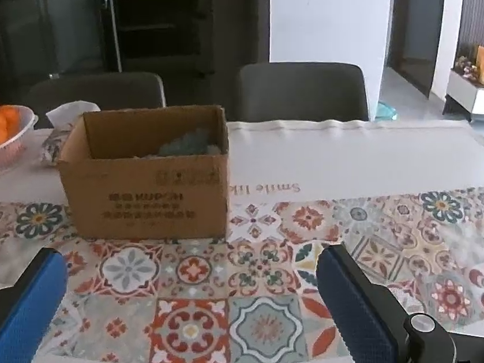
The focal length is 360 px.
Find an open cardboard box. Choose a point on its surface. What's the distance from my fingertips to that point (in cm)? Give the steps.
Where the fingertips would meet: at (192, 250), depth ≈ 12.9 cm
Open cardboard box: at (147, 186), depth ≈ 47.4 cm
Ahead = object depth − fingertip depth = 47.4 − 12.9 = 34.5 cm
Right of the fingertips ≈ -5.7 cm
Down from the fingertips ≈ 0.8 cm
Total distance = √(ahead² + right² + down²) = √(34.5² + (-5.7)² + 0.8²) = 35.0 cm
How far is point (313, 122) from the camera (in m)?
0.821
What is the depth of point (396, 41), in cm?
334.5
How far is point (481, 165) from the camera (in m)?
0.614
